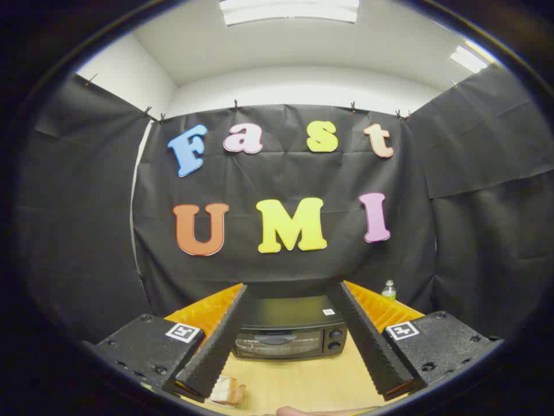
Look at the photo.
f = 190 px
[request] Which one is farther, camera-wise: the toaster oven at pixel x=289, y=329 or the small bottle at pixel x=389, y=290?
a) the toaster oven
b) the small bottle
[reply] b)
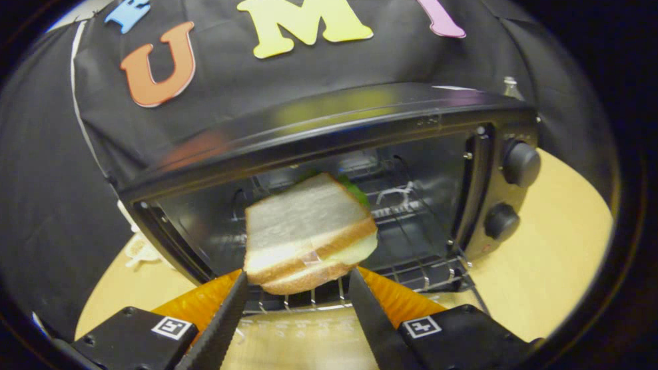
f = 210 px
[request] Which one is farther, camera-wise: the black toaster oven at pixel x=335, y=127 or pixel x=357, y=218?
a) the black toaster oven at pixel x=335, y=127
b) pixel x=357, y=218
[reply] b)
